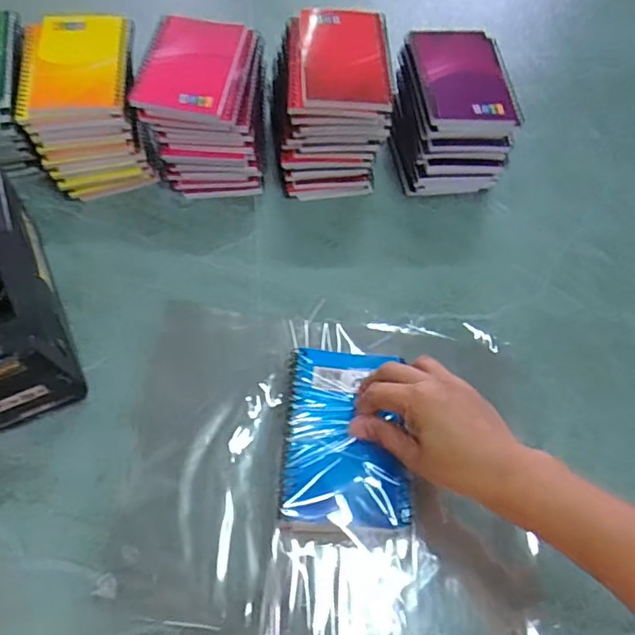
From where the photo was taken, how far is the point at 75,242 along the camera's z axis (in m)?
0.533

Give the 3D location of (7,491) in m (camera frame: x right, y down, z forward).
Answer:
(-0.241, 0.136, 0.421)

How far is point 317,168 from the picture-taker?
22.43 inches

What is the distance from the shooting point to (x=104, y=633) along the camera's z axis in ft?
1.259

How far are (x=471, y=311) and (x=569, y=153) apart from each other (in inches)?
9.90

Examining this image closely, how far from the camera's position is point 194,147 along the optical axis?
0.530 m

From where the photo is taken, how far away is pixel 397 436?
36.3 cm

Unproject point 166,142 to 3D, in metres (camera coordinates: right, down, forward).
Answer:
(-0.146, -0.169, 0.522)

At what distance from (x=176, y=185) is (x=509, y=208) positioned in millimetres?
355

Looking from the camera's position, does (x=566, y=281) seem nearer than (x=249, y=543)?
No

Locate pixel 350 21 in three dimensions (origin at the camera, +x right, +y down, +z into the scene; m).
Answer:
(0.034, -0.297, 0.544)

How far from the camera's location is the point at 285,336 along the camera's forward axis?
491 mm

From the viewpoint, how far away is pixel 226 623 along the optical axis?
15.24 inches

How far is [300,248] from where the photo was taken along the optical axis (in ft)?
1.803

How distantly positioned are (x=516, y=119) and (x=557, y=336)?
0.692 ft

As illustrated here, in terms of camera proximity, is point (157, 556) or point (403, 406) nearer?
point (403, 406)

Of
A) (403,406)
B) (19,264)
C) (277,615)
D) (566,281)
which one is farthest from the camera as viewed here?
(566,281)

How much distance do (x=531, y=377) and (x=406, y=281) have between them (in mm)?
146

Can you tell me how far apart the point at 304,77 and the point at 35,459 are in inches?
15.87

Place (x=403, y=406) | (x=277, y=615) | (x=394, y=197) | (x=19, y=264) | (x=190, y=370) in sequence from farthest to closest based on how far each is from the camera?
1. (x=394, y=197)
2. (x=190, y=370)
3. (x=19, y=264)
4. (x=277, y=615)
5. (x=403, y=406)

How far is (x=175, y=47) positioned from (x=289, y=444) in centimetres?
39.3

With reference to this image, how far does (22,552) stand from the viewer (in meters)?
0.401

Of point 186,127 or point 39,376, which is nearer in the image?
point 39,376
